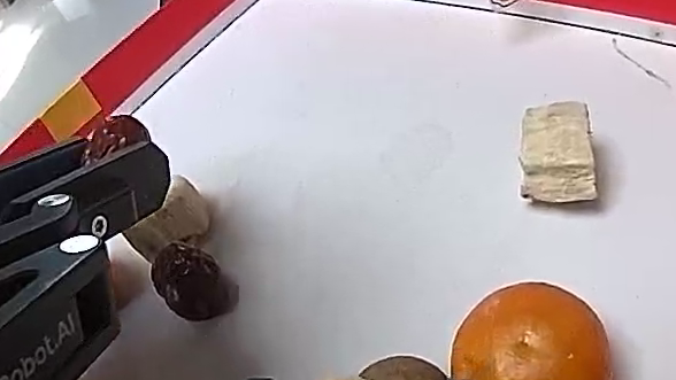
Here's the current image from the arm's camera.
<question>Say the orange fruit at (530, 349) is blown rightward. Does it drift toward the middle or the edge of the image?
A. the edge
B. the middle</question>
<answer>A. the edge</answer>
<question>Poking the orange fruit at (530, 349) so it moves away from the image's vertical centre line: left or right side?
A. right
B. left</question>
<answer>B. left</answer>
